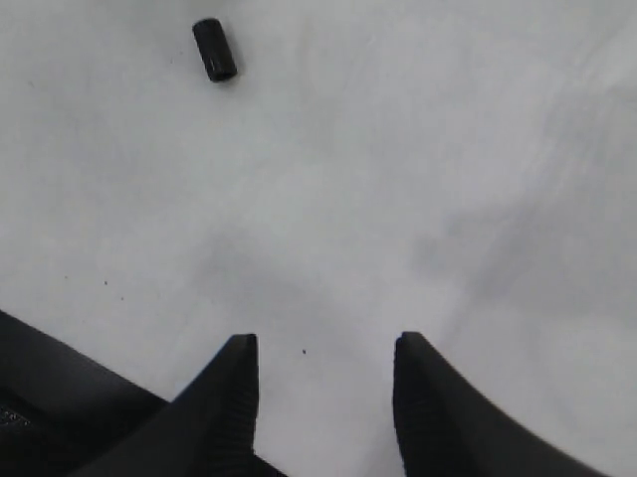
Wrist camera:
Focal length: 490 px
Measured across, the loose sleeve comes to two centimetres.
